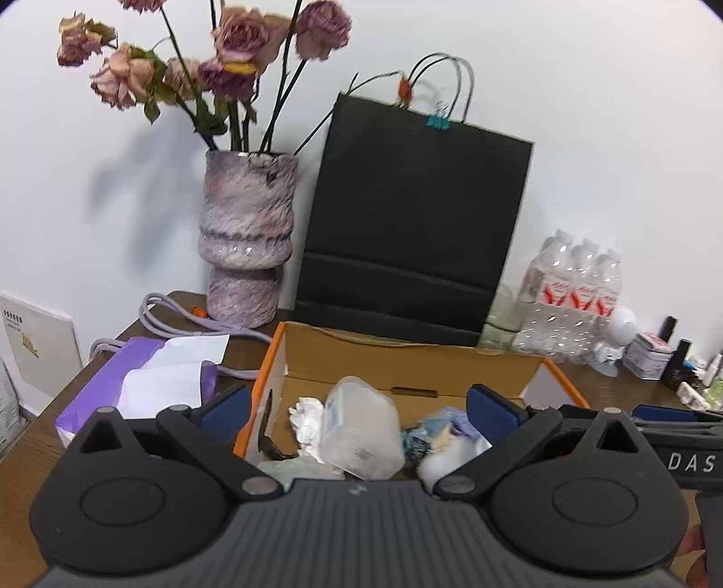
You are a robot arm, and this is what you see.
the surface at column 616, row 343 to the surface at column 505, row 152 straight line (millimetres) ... 441
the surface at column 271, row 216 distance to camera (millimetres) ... 400
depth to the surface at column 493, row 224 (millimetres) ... 388
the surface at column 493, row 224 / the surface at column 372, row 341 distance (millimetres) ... 207
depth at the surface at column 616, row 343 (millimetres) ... 514
